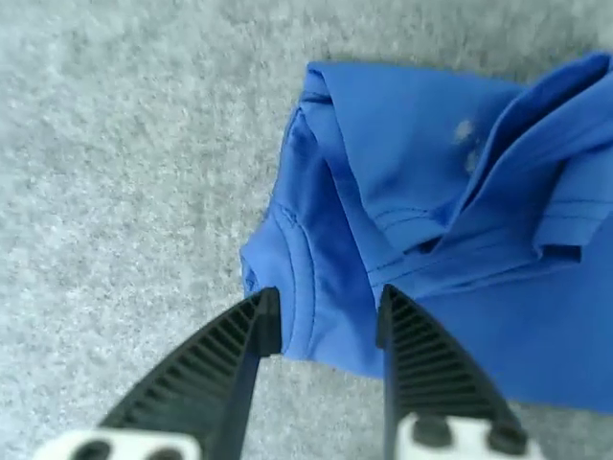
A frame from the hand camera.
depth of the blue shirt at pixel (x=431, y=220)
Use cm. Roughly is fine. Roughly 17 centimeters
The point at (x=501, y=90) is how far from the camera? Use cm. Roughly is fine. Roughly 17 centimeters
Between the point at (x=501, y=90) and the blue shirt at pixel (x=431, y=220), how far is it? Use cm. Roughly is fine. Roughly 6 centimeters
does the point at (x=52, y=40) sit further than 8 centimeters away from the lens Yes
